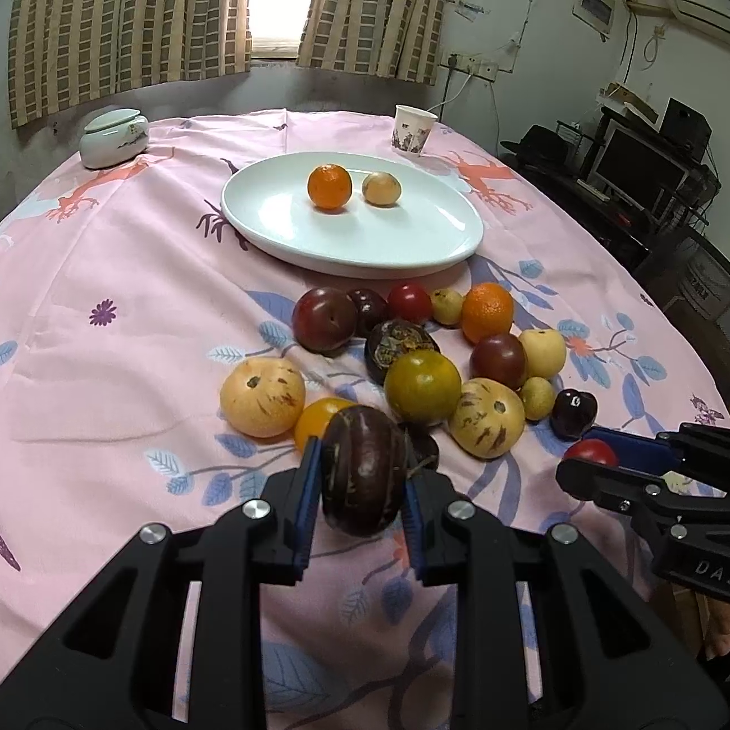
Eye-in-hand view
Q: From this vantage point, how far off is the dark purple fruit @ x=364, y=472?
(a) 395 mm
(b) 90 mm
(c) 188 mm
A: (b) 90 mm
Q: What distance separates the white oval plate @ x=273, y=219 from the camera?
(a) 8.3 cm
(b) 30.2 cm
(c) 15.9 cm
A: (b) 30.2 cm
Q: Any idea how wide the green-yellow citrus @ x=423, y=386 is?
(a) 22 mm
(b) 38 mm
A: (b) 38 mm
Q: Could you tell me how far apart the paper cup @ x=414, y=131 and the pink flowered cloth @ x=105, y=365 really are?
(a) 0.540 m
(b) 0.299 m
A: (a) 0.540 m
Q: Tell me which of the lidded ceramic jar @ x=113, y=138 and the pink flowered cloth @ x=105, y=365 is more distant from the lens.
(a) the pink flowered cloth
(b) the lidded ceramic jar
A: (b) the lidded ceramic jar
